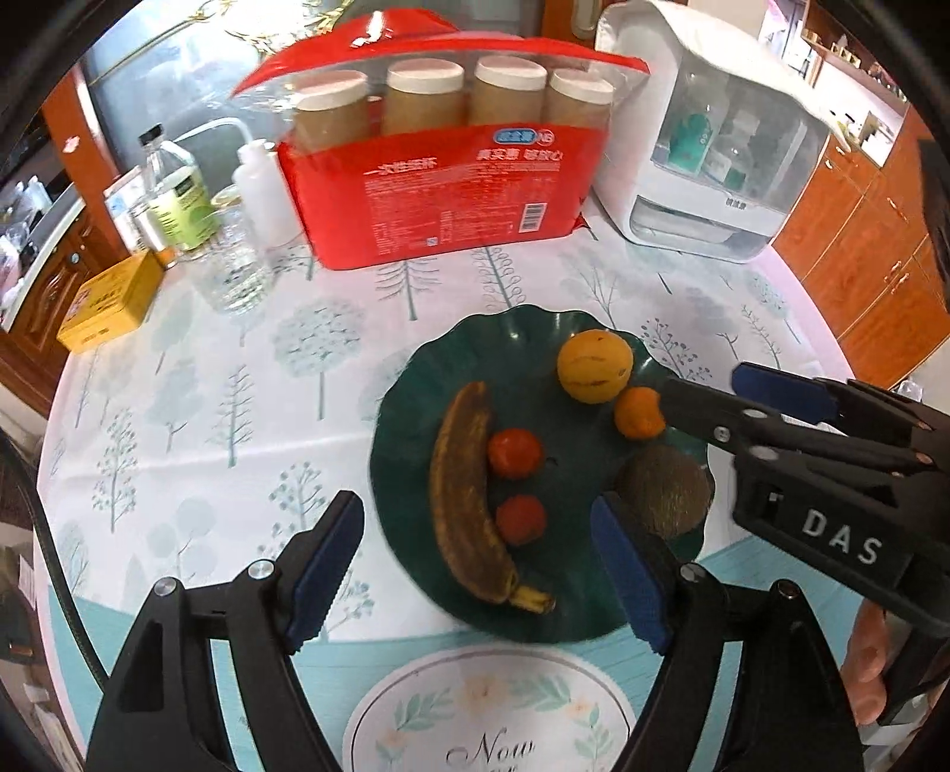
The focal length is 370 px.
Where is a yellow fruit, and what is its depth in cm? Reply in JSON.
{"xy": [595, 360], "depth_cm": 23.1}
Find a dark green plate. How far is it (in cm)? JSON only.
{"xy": [509, 350], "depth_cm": 27.3}
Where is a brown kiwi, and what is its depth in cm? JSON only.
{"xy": [661, 483], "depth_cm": 18.7}
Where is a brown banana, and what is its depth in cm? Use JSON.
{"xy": [473, 550], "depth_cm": 18.9}
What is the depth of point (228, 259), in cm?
27.3
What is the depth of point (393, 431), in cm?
23.0
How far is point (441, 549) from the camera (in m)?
0.19
